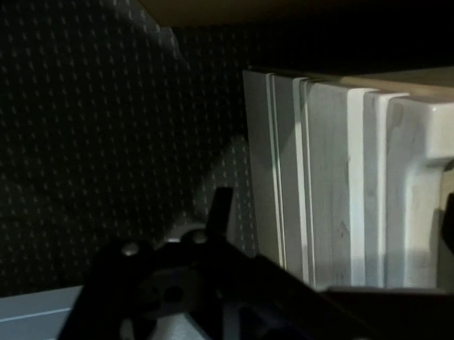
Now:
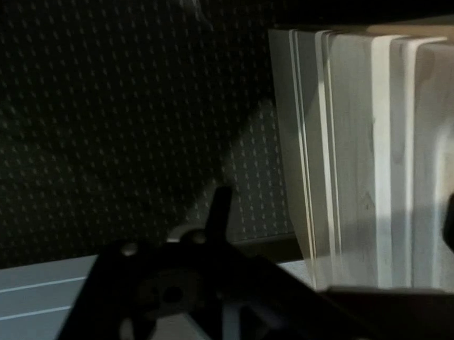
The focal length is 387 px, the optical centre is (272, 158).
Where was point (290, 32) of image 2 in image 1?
[267, 75]
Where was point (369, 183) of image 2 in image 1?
[345, 213]
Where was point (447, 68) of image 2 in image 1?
[412, 120]
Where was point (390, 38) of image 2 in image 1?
[364, 91]
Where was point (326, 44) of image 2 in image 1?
[304, 90]
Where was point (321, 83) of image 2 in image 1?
[298, 124]
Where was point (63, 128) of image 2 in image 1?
[32, 158]
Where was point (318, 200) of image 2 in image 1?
[292, 231]
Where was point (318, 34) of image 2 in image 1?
[295, 80]
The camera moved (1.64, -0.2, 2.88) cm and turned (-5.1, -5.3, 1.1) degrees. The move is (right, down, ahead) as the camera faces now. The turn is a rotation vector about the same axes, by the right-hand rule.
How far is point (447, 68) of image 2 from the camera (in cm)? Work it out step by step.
In image 1: (412, 120)
Lens distortion: small
With the camera's turn undone = (412, 120) rotated by (5.1, 5.3, -1.1) degrees = (455, 79)
Shift in y = 79 - 68 = 11 px
Pixels from centre = 79 - 158 = -79 px
Depth = (focal length * move down - pixels from centre * move ahead) / shift = (387 * (-0.2) - (-79) * 2.88) / 11 = (-77.4 - (-227.52)) / 11 = 150.12 / 11 = 13.6 cm
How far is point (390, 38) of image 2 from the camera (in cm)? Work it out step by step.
In image 1: (364, 91)
Lens distortion: small
With the camera's turn undone = (364, 91) rotated by (5.1, 5.3, -1.1) degrees = (403, 50)
Shift in x = 403 - 390 = 13 px
Pixels from centre = 403 - 272 = 131 px
Depth = (focal length * move right - pixels from centre * move ahead) / shift = (387 * 1.64 - 131 * 2.88) / 13 = (634.68 - 377.28) / 13 = 257.4 / 13 = 19.8 cm
